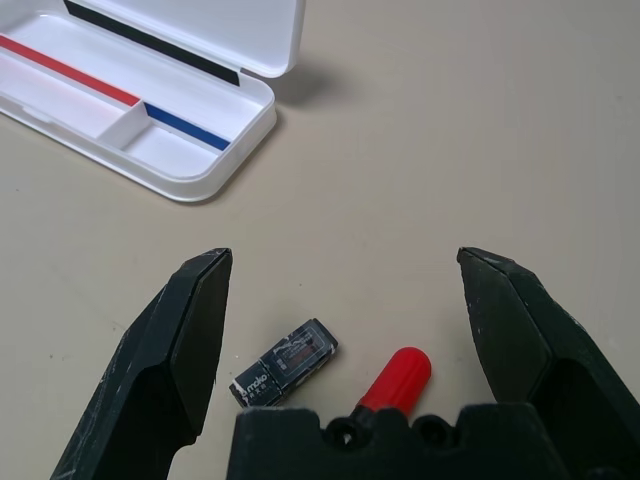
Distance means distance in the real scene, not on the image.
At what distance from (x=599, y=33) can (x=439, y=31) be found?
133mm

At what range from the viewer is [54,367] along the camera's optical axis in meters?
0.152

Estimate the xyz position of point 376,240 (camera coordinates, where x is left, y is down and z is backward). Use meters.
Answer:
(-0.031, 0.000, -0.194)

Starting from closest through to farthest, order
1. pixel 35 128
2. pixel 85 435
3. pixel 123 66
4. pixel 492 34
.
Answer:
pixel 85 435, pixel 35 128, pixel 123 66, pixel 492 34

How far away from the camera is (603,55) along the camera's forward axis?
0.963ft

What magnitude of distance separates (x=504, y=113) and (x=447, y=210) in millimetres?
94

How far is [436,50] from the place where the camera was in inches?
11.06

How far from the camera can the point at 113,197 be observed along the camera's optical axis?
19.5cm

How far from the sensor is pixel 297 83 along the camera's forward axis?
252 millimetres

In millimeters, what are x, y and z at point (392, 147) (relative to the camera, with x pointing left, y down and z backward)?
(-45, -53, -227)

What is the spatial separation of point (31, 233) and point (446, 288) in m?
0.192

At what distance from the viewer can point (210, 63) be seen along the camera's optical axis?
233mm

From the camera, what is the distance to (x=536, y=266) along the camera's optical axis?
19.2 cm

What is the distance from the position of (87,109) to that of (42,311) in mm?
120

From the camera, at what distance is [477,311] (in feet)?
0.356

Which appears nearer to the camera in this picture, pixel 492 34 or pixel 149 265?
pixel 149 265

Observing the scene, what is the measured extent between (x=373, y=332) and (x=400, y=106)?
0.148 metres

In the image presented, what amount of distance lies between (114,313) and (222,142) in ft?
0.337

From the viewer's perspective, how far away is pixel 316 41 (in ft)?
0.906

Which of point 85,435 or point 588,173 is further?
point 588,173

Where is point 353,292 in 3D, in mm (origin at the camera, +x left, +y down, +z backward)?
(-18, 24, -179)

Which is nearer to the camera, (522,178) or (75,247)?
(75,247)

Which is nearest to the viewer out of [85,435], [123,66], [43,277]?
[85,435]
